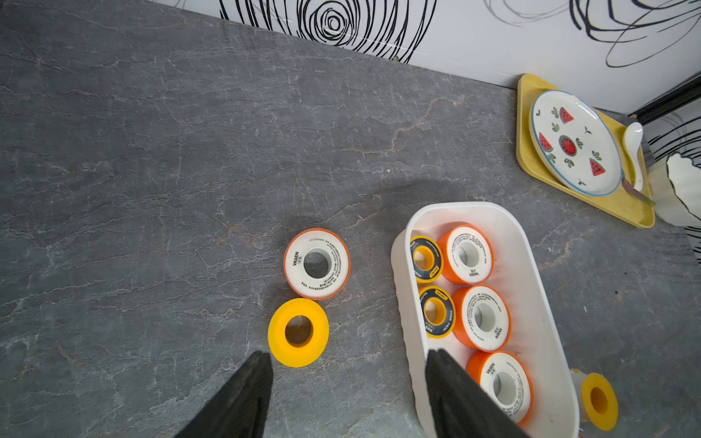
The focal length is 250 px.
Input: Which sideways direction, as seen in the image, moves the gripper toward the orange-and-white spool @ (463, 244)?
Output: right
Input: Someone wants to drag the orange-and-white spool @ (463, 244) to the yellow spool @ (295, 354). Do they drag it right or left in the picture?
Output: left
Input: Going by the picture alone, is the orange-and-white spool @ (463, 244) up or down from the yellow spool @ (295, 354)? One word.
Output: up
